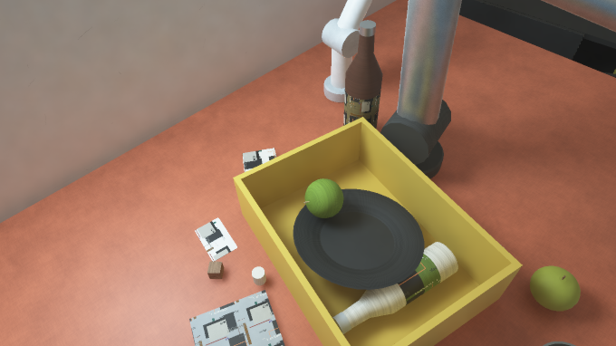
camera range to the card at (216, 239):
84 centimetres.
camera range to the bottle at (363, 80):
84 centimetres.
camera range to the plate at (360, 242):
78 centimetres.
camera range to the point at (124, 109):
94 centimetres.
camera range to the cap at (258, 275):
76 centimetres.
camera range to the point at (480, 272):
75 centimetres.
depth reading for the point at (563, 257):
80 centimetres.
